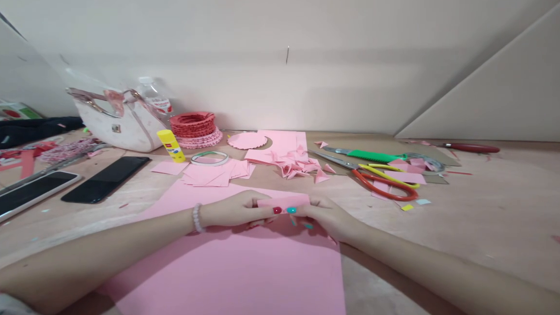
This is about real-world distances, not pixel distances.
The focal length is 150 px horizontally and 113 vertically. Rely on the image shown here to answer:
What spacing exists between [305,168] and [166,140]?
0.332 meters

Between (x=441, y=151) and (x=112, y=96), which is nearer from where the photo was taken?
(x=112, y=96)

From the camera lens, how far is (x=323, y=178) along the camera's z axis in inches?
14.30

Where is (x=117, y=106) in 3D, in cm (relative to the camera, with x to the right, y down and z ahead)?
(-42.2, -17.7, 32.1)

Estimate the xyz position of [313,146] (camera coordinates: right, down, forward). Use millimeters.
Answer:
(93, -45, 466)

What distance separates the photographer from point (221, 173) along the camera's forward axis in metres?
0.339

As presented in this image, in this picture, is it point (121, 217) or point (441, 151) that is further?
point (441, 151)

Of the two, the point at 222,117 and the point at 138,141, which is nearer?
the point at 138,141

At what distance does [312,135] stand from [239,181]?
0.317m

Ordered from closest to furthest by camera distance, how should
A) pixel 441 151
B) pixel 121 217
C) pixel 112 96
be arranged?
pixel 121 217
pixel 112 96
pixel 441 151

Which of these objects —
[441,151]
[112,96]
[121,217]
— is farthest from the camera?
[441,151]

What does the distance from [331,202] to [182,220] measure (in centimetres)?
20.8

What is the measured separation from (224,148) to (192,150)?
0.308ft

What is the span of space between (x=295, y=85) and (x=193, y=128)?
33.5 centimetres

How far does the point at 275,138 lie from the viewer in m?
0.491

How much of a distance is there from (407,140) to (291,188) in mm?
471

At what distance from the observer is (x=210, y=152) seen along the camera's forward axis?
0.405 m

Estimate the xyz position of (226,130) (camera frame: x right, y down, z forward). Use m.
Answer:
(-0.196, -0.131, 0.523)

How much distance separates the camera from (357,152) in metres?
0.435

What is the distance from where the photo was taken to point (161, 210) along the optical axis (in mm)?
248

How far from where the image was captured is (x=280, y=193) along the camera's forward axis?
0.829 feet

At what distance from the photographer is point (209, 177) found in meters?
0.325

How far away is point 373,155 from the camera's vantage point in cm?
42.4
